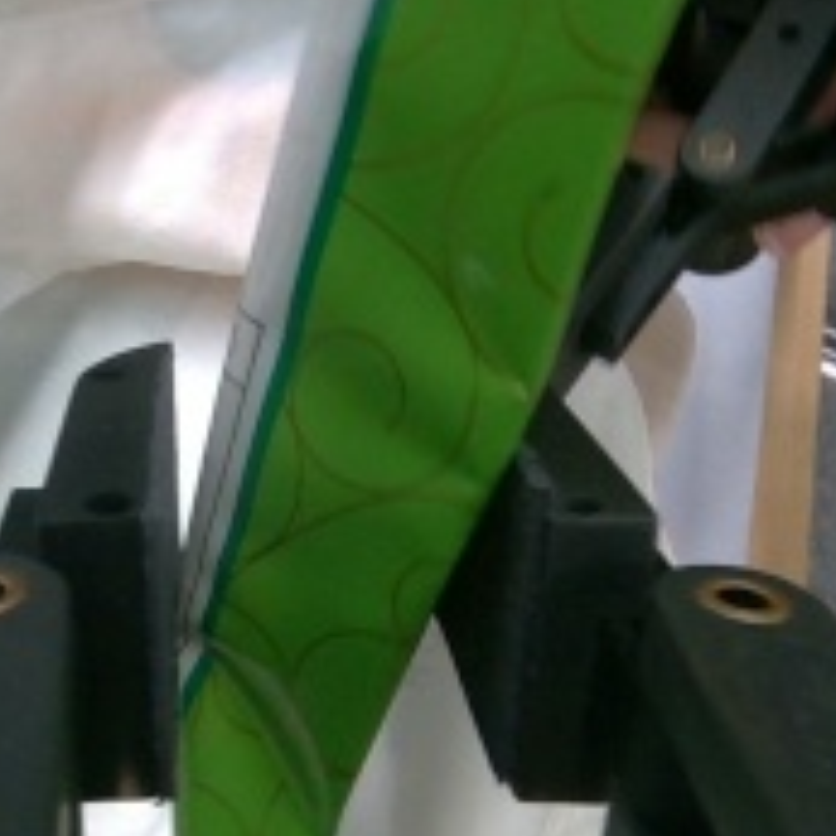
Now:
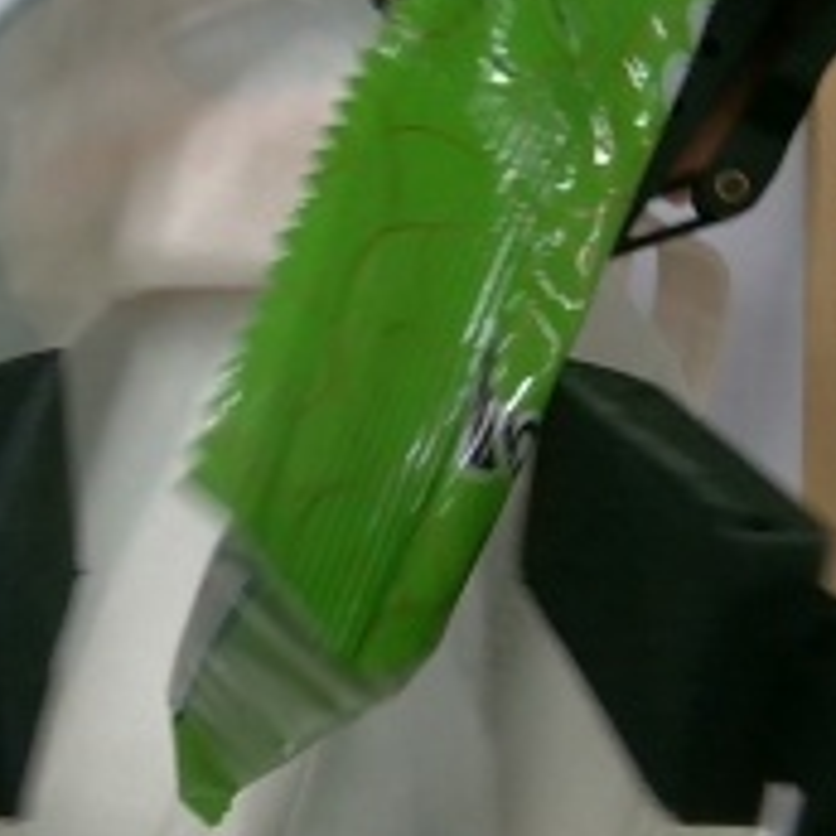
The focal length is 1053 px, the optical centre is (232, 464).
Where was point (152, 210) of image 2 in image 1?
[119, 178]
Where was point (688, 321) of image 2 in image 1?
[650, 384]
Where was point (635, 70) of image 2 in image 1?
moved
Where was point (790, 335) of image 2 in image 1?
[748, 417]
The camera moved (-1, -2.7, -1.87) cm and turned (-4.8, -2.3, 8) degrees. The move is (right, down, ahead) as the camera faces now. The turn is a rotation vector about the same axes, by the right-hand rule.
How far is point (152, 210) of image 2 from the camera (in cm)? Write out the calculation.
In image 1: (119, 178)
Lens distortion: small
Corrected for the turn = (119, 178) rotated by (4.8, 2.3, -8) degrees = (113, 99)
Shift in y = 99 - 210 = -111 px
Pixels from centre = 99 - 464 = -365 px
Depth = (focal length × move down - pixels from centre × move ahead) / shift = (1053 × (-2.7) - (-365) × (-1.87)) / (-111) = (-2843.1 - 682.55) / (-111) = -3525.65 / (-111) = 31.8 cm
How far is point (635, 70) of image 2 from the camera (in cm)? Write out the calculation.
In image 1: it moved, so can't triangulate
Depth ≈ 9.6 cm
